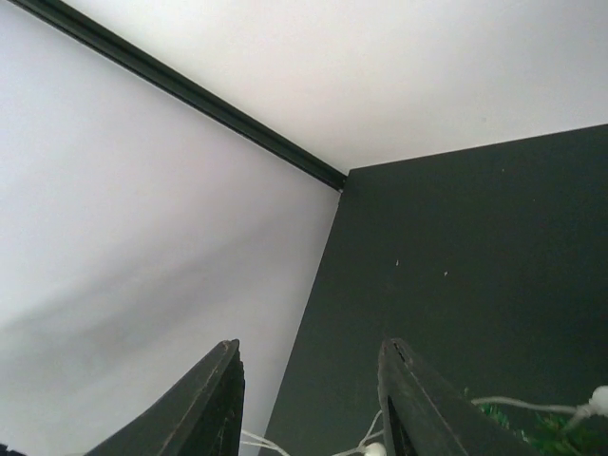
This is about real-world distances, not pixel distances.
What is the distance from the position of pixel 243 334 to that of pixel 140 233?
261 millimetres

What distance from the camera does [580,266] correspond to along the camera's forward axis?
1.191 ft

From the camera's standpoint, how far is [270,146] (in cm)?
69.9

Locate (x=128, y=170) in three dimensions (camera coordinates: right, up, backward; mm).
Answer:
(-270, 92, -581)

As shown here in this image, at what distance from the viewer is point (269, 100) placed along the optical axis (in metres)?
0.59

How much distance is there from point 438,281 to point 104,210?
1.624 ft

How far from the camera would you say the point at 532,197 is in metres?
0.43

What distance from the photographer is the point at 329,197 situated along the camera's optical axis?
80.3 cm

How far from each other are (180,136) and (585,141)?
1.856ft

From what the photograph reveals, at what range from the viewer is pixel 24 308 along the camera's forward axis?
508 millimetres

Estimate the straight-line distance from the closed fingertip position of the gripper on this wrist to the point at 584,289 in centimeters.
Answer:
37.4

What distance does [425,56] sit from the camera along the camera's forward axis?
39.3cm

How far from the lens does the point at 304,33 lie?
0.42 meters

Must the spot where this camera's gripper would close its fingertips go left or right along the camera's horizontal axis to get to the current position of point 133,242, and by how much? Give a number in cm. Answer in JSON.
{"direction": "left", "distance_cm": 26.7}

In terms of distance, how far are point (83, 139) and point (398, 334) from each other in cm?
53.5

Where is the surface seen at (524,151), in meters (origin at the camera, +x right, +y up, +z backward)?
(0.279, 0.096, -0.457)

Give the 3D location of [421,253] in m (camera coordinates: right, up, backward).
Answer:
(0.172, -0.034, -0.528)

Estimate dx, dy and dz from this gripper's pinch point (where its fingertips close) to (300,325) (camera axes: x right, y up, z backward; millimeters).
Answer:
(-2, -144, -592)

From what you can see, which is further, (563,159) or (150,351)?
(150,351)

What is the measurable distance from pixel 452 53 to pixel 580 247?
0.769 ft

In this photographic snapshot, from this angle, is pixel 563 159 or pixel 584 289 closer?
pixel 584 289

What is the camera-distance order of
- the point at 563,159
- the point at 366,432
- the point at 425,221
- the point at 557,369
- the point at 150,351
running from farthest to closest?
the point at 150,351
the point at 425,221
the point at 366,432
the point at 563,159
the point at 557,369

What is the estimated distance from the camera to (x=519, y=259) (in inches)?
16.28

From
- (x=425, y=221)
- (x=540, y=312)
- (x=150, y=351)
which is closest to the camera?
(x=540, y=312)

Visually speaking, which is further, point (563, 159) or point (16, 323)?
point (16, 323)

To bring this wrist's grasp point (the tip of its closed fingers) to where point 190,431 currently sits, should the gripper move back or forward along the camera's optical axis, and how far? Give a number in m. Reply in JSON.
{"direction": "back", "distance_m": 0.037}

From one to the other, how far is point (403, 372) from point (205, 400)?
3.8 cm
